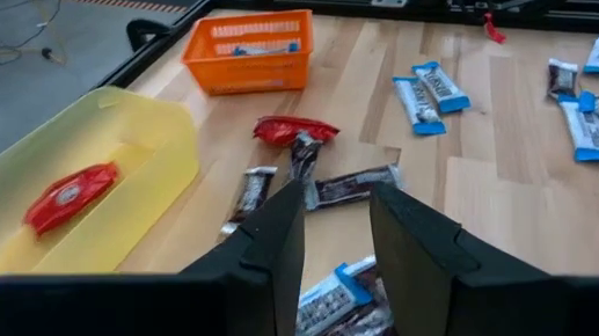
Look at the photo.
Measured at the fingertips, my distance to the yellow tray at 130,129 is 0.342 metres.
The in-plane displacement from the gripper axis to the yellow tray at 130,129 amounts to 0.194 metres to the left and 0.076 metres down.
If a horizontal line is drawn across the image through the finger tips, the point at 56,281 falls below it.
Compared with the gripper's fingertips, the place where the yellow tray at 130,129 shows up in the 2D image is higher.
